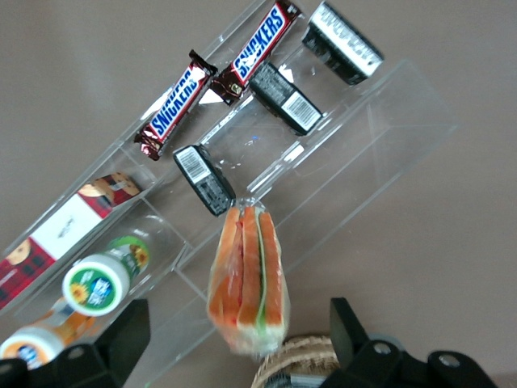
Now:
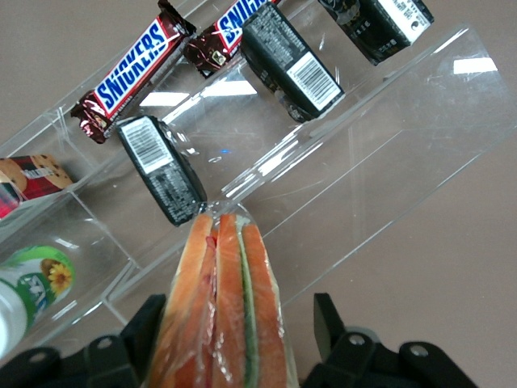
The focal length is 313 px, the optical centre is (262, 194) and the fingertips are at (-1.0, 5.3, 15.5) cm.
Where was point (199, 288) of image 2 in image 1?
[233, 252]
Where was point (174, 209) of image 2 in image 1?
[214, 205]
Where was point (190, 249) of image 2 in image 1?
[226, 230]
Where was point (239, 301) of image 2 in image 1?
[256, 258]
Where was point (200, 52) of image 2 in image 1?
[222, 86]
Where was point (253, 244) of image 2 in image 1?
[266, 225]
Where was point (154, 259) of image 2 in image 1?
[202, 240]
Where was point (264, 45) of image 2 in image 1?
[265, 91]
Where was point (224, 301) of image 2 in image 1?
[248, 258]
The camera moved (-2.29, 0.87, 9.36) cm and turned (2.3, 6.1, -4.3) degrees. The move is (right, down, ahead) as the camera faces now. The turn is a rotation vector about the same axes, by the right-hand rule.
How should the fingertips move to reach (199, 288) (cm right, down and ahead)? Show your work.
Same point in image 1: (233, 252)
Lens distortion: small
Without the rotation = (233, 252) rotated by (-2.3, -6.1, 4.3) degrees = (194, 263)
Disparity in y = 263 - 288 = -25 px
Pixels from centre = 263 - 194 = 69 px
Depth = (focal length * move down - pixels from centre * move ahead) / disparity = (313 * 0.87 - 69 * 9.36) / (-25) = (272.31 - 645.84) / (-25) = -373.53 / (-25) = 14.9 cm
Right of the camera = (x - centre x) * depth / focal length = (199 - 262) * 14.9 / 313 = -3.0 cm
Down from the camera = (y - centre y) * depth / focal length = (288 - 194) * 14.9 / 313 = 4.5 cm
Offset = (right, down, depth) - fingertips = (-3.0, 4.5, 14.9) - (-1.0, 5.3, 15.5) = (-2.0, -0.8, -0.6) cm
Would the fingertips close on that exact spot? maybe
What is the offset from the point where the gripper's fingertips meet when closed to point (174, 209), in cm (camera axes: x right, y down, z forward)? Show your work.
Same point in image 1: (214, 205)
Lens distortion: small
Without the rotation = (214, 205) rotated by (-2.3, -6.1, 4.3) degrees = (178, 213)
Disparity in x = 178 - 174 = 4 px, too small to triangulate
Depth by eye: about 19.9 cm
Right of the camera = (x - centre x) * depth / focal length = (174 - 262) * 19.9 / 313 = -5.6 cm
Down from the camera = (y - centre y) * depth / focal length = (209 - 194) * 19.9 / 313 = 1.0 cm
Offset = (right, down, depth) - fingertips = (-5.6, 1.0, 19.9) - (-1.0, 5.3, 15.5) = (-4.6, -4.3, 4.4) cm
Would the fingertips close on that exact spot? no
